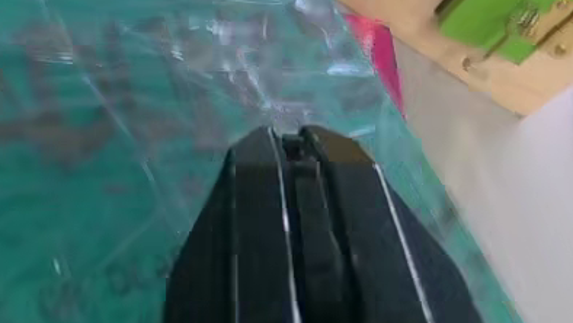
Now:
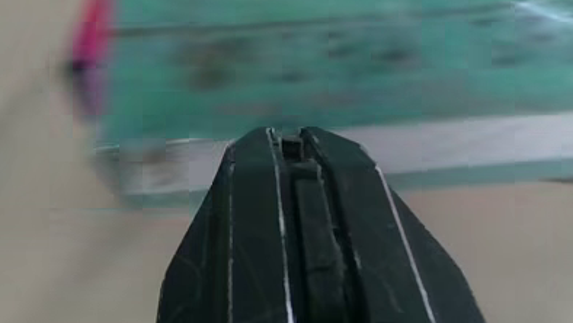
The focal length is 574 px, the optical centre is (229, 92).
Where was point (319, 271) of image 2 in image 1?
on the gripper
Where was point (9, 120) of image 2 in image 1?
out of view
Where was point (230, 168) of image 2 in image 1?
on the gripper
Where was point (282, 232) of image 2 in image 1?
on the gripper
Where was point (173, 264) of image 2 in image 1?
on the gripper
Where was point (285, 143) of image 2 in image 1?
on the gripper
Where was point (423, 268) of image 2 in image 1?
on the gripper
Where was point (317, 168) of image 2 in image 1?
on the gripper
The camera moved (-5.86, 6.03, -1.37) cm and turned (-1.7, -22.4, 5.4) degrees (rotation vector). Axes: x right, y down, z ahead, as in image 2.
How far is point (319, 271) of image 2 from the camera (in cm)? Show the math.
Same point in image 1: it moves with the camera, so can't triangulate
Estimated depth: about 6.2 cm
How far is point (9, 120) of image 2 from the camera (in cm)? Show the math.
Same point in image 1: out of view, so can't triangulate
Estimated depth: about 17.9 cm
